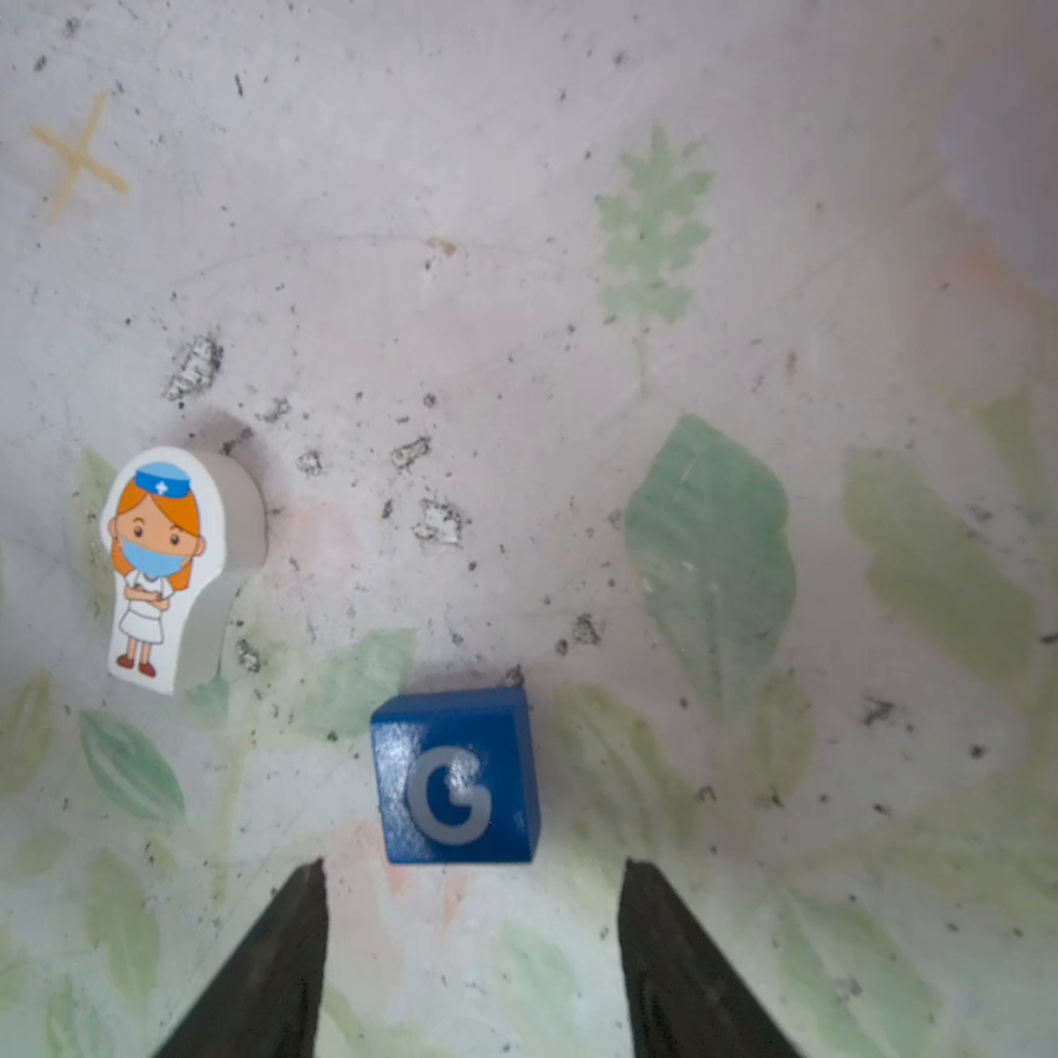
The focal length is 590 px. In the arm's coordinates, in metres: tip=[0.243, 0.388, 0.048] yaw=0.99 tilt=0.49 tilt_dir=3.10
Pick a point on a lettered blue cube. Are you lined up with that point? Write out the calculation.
Lettered blue cube: at (451, 743)
Where the gripper would land: (495, 835)
Offset right in the image ≈ -0.008 m
Offset up in the image ≈ 0.016 m
Image right, in the arm's axes = (cos(yaw), sin(yaw)) = (cos(0.99), sin(0.99)) = (0.549, 0.836)
Image up, in the arm's axes = (-sin(yaw), cos(yaw)) = (-0.836, 0.549)
Move = offset right × image right + offset up × image up = -0.008 × (0.549, 0.836) + 0.016 × (-0.836, 0.549) = (-0.018, 0.002) m
Target = tip + move = (0.243, 0.388) + (-0.018, 0.002) = (0.225, 0.390) m
Length of the move = √((-0.018)² + 0.002²) = 0.018 m
Lined up (within 0.02 m)? 0.018 < 0.02, so yes
